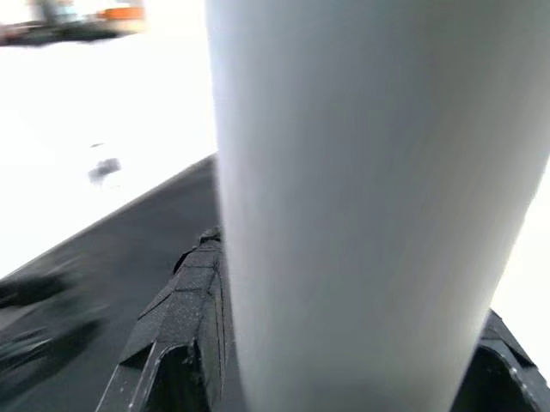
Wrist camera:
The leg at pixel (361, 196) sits 5.0cm from the camera.
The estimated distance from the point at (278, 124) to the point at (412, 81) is 1.9cm.
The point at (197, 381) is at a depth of 6.2cm.
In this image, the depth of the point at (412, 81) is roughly 4.4cm.
